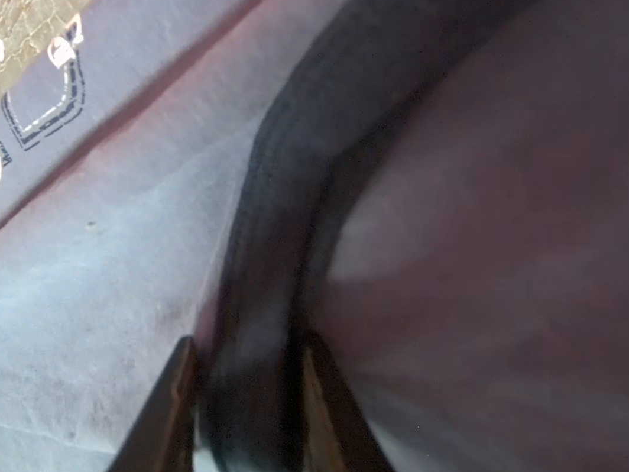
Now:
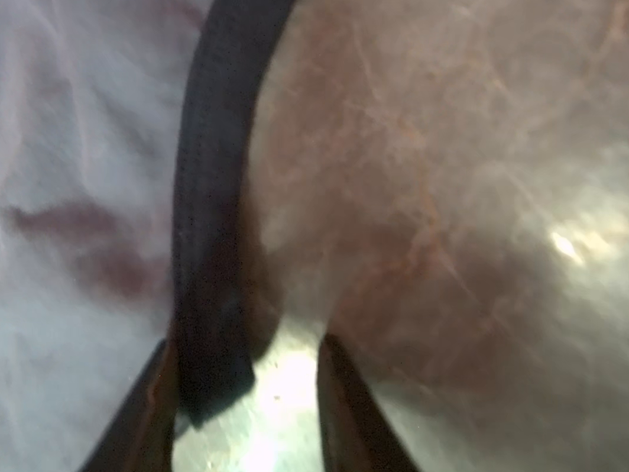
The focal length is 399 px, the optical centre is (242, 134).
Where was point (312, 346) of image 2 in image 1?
moved
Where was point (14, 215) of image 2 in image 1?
out of view
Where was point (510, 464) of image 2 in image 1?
out of view
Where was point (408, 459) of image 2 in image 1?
on the gripper
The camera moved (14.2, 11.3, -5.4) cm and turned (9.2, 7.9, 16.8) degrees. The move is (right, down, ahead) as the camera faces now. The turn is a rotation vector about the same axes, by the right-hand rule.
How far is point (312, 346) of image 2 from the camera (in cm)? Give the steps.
In image 1: it moved, so can't triangulate
Depth by eye ≈ 9.7 cm
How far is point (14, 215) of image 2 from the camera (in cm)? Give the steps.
In image 1: out of view, so can't triangulate
Depth by eye ≈ 13.4 cm
